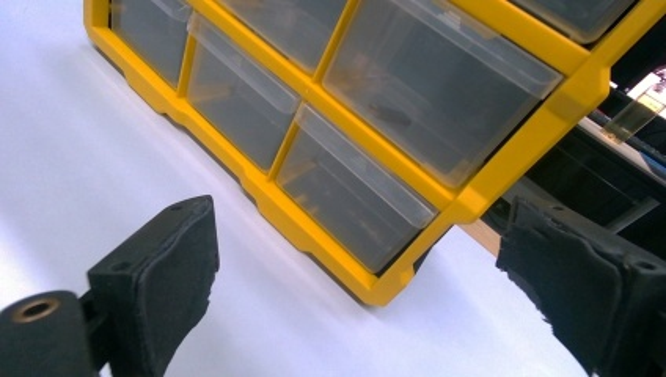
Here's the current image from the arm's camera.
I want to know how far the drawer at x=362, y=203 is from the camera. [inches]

Depth: 9.6 inches.

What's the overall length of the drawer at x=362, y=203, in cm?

Around 11.1 centimeters, longest side.

